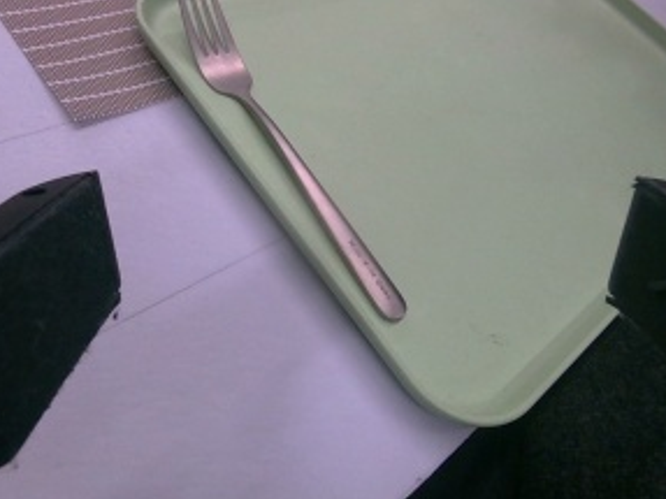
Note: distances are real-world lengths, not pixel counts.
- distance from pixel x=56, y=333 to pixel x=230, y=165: 0.161 m.
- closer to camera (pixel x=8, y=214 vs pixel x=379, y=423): Pixel x=8, y=214.
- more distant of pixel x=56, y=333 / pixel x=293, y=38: Pixel x=293, y=38.
